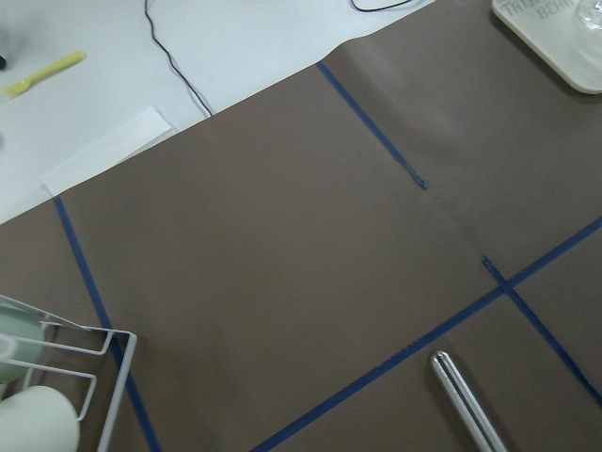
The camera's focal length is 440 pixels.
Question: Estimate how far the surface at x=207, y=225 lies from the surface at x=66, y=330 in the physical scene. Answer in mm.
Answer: 191mm

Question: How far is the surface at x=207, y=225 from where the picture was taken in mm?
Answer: 525mm

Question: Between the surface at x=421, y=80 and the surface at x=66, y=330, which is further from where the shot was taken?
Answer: the surface at x=421, y=80

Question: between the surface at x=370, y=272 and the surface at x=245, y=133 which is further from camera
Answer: the surface at x=245, y=133

